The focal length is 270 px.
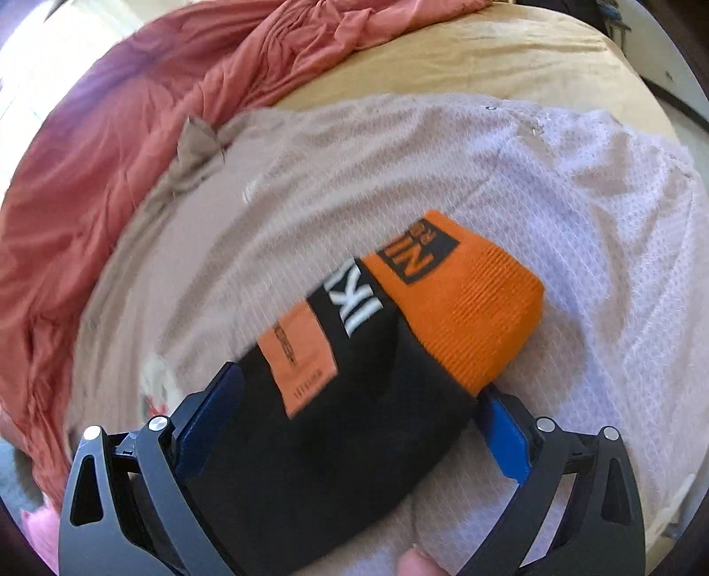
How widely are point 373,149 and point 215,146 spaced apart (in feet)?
0.97

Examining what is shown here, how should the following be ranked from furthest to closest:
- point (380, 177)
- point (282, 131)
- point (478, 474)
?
point (282, 131) → point (380, 177) → point (478, 474)

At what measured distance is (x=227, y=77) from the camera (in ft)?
0.99

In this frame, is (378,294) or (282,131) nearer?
(378,294)

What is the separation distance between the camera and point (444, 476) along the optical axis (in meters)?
0.09

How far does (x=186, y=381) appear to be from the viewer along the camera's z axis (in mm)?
161

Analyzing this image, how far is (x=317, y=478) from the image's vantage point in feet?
0.33

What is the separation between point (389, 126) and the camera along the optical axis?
0.17 meters

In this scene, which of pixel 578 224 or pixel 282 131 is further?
pixel 282 131

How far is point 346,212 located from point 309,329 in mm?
72

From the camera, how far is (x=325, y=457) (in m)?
0.10

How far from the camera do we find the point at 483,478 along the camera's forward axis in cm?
7.8

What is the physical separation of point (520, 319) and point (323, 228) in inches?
4.62

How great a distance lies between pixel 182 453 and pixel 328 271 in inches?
4.40

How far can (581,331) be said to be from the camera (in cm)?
8.1

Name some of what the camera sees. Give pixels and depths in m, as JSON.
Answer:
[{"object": "ribbed orange cuff", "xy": [479, 300], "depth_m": 0.095}]

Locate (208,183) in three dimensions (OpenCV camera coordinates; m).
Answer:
(-0.187, -0.141, 0.297)

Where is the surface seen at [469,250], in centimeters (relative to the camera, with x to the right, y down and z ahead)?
(4.9, -1.7, 10.7)
